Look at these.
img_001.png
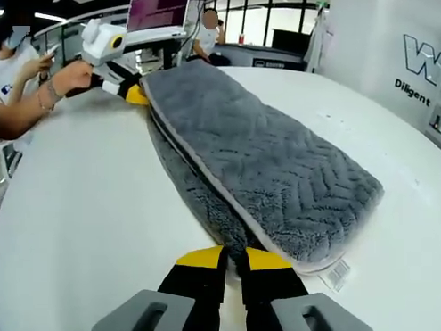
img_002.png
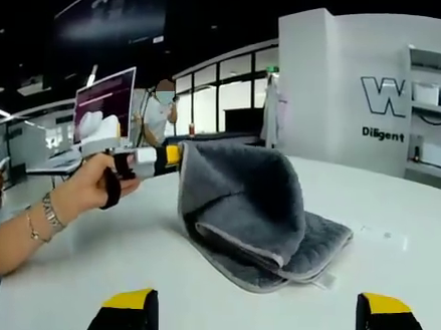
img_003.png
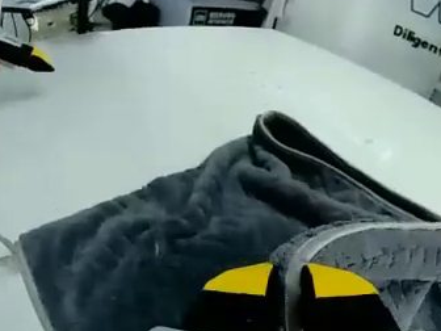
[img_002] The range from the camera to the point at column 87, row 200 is 10.3 inches.
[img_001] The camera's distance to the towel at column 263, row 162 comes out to 6.8 inches.
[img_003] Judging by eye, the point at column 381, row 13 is 76.6 inches from the camera.
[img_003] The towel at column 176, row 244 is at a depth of 7.8 inches.
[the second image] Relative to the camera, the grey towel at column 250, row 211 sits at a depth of 12.0 inches.
